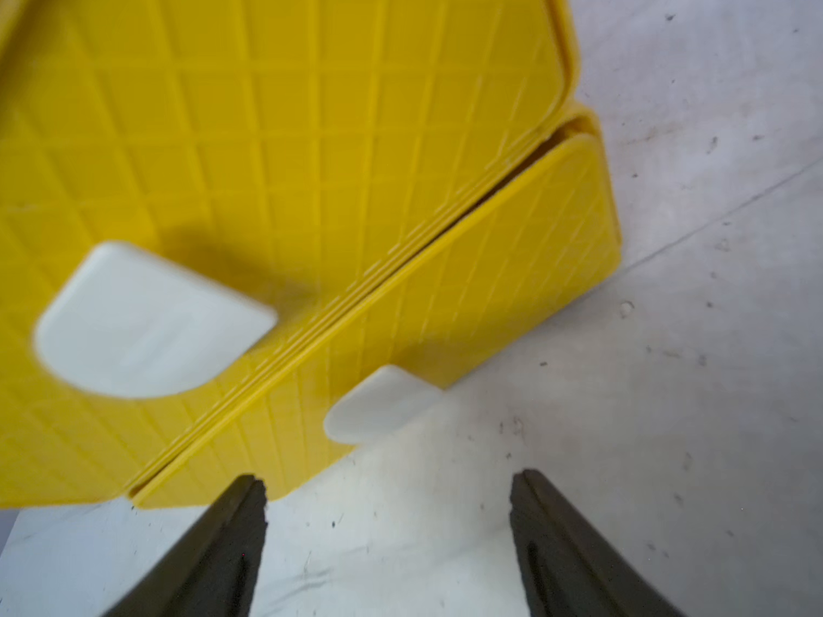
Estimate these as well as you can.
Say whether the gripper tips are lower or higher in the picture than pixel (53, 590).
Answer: In the picture, the gripper tips appear higher than pixel (53, 590).
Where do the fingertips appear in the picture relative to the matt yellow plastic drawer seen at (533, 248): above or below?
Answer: The fingertips appear below the matt yellow plastic drawer seen at (533, 248) in the picture.
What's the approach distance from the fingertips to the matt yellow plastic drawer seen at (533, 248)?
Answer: About 0.032 m.
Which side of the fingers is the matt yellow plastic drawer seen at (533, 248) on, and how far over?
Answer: Estimate: 0.040 m to the right.
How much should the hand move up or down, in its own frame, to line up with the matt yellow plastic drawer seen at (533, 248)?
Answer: Go 0.051 m up.
